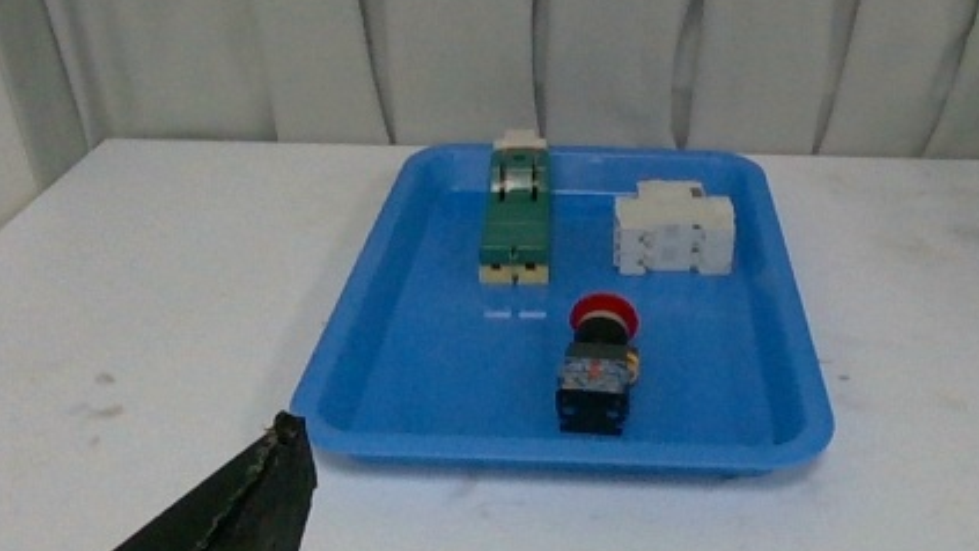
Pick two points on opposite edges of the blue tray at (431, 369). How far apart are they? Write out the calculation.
Actual size: about 26.4 cm
Edges: (340, 300), (805, 318)
Apparent size = sqrt((805 - 340)^2 + (318 - 300)^2) = 465 px
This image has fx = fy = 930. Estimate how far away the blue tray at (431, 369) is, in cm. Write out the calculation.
Depth = focal length * actual size / apparent size = 930 * 26.4 / 465 = 52.8 cm
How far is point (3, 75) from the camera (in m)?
0.656
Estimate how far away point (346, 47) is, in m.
0.706
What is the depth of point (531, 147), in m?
0.662
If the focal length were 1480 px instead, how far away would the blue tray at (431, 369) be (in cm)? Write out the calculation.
Depth = focal length * actual size / apparent size = 1480 * 26.4 / 465 = 84.0 cm
